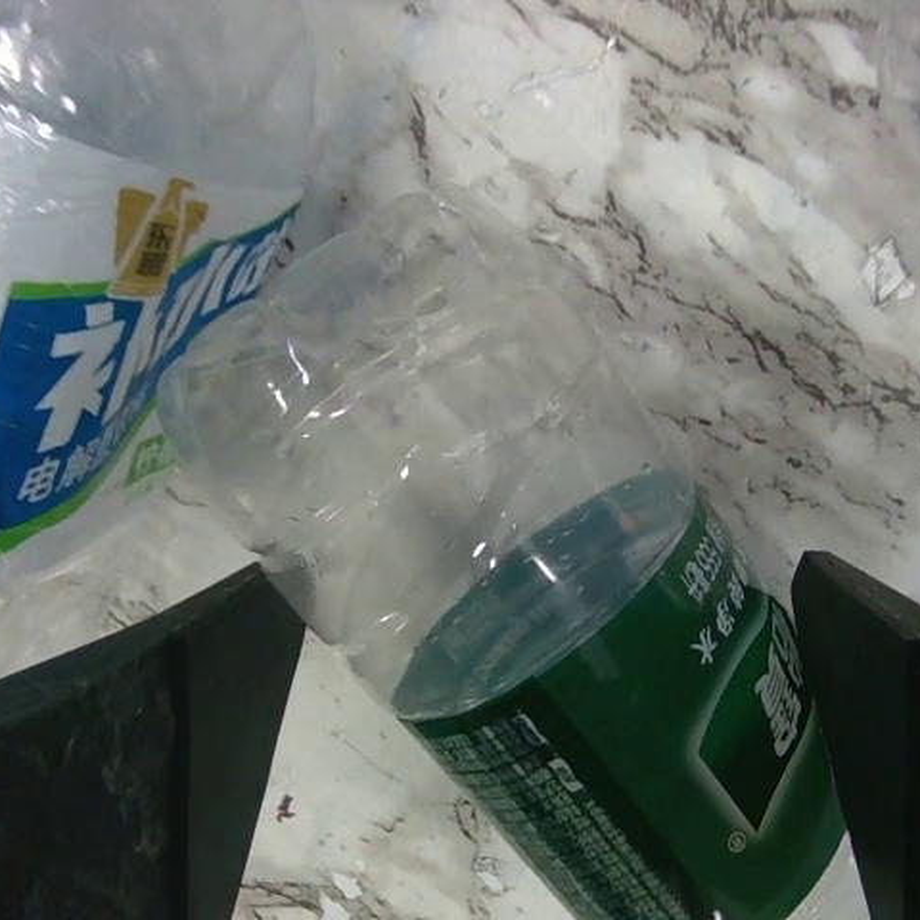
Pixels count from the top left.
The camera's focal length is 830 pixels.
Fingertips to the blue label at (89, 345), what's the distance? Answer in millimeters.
79 millimeters away.
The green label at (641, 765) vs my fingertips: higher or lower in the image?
In the image, the green label at (641, 765) appears lower than the fingertips.
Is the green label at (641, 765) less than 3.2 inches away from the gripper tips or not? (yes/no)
yes
